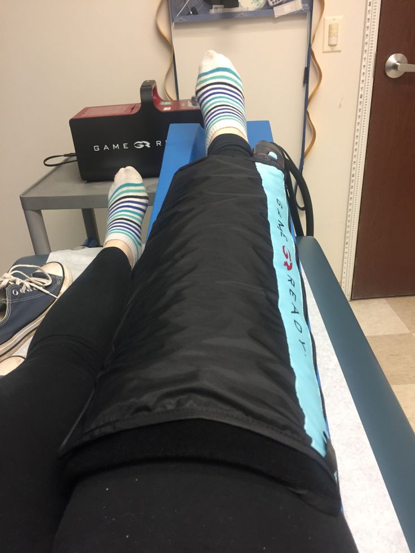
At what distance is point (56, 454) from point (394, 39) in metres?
1.37

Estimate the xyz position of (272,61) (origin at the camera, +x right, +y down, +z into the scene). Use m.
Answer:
(0.20, -0.65, 1.25)

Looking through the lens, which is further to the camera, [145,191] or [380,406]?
[145,191]

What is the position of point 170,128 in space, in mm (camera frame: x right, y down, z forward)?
(-93, -374, 1048)

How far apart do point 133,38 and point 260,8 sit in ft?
1.25

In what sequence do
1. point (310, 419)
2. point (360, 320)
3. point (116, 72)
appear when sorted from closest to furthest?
point (310, 419) < point (116, 72) < point (360, 320)

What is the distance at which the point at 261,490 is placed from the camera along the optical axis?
332 mm

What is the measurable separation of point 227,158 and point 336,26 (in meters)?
0.80

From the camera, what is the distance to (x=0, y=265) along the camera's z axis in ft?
5.39

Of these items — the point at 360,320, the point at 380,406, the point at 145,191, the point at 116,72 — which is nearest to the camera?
the point at 380,406

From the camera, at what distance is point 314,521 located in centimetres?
33

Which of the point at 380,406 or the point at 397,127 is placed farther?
the point at 397,127

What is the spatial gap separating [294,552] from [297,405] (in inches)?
4.4

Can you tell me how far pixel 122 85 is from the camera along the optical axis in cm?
132

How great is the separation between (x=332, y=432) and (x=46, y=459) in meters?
0.39

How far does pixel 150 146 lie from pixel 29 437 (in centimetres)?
85

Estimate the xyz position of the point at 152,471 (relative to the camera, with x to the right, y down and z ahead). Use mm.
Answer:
(-45, 160, 340)

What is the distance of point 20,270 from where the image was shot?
3.18ft

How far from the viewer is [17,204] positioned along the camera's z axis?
1.52 m

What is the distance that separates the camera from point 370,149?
1.37 meters

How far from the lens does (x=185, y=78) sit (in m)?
1.29

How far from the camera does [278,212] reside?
0.65 metres

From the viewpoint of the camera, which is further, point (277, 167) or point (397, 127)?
point (397, 127)
